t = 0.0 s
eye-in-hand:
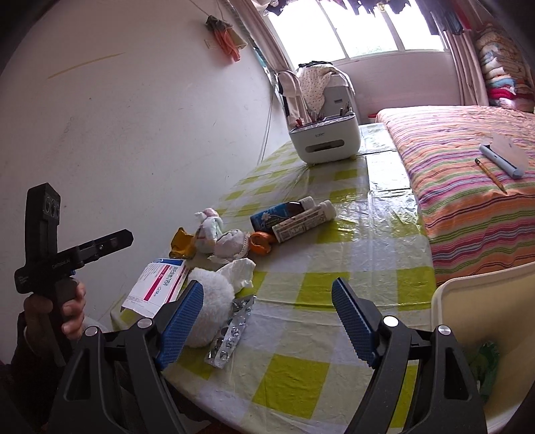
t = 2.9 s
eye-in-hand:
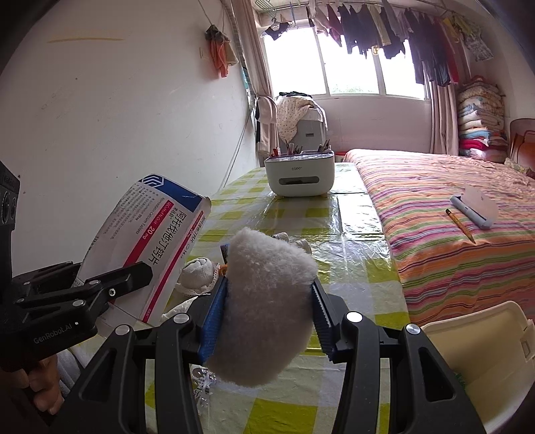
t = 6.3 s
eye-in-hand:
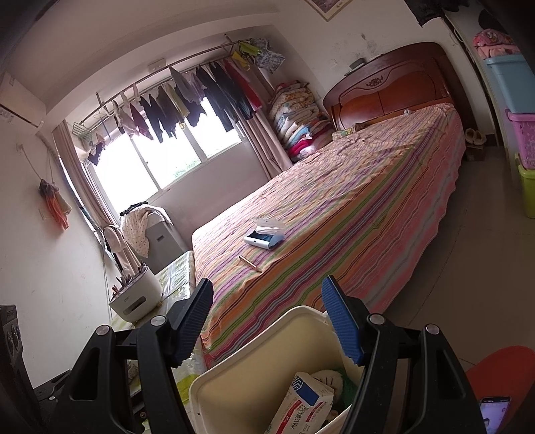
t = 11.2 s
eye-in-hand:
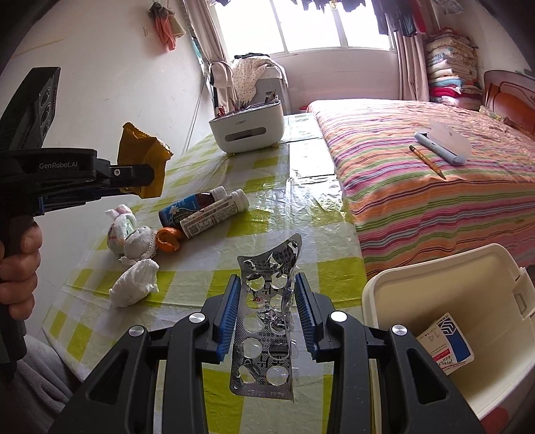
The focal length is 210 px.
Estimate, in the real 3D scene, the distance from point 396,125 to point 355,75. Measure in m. 2.251 m
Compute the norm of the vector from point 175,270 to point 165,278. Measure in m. 0.017 m
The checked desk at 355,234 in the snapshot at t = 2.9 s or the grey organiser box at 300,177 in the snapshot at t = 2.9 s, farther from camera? the grey organiser box
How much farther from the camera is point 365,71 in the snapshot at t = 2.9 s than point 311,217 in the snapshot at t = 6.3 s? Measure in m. 1.382 m
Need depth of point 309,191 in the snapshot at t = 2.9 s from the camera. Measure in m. 0.569 m
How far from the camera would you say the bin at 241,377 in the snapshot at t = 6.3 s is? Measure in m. 0.234 m
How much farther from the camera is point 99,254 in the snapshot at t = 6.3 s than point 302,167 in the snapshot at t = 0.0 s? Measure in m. 0.705 m
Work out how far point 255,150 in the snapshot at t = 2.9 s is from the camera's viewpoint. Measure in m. 1.734 m
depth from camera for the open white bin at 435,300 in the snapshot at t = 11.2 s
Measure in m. 0.142 m
